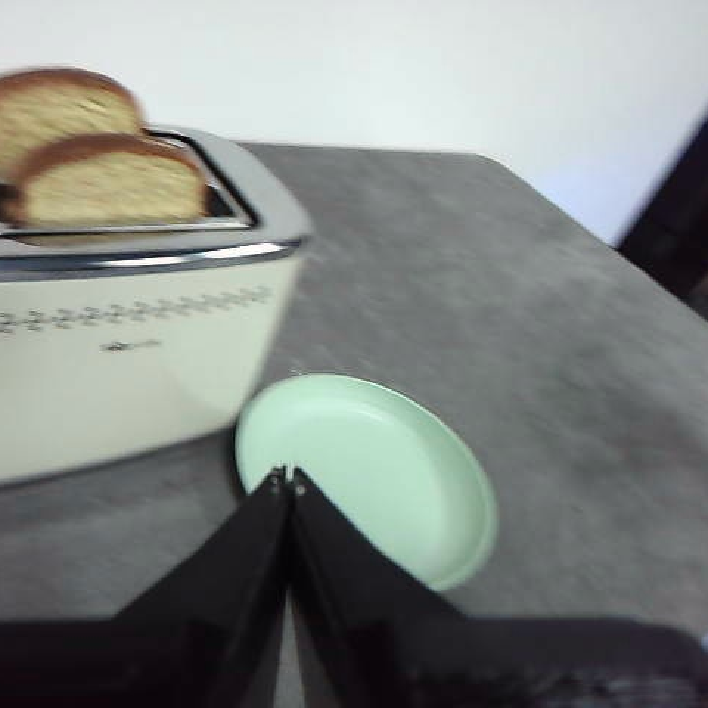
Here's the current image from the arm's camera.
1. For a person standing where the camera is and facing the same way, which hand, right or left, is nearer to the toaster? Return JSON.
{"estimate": "left"}
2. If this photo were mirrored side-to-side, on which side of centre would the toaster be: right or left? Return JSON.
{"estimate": "right"}
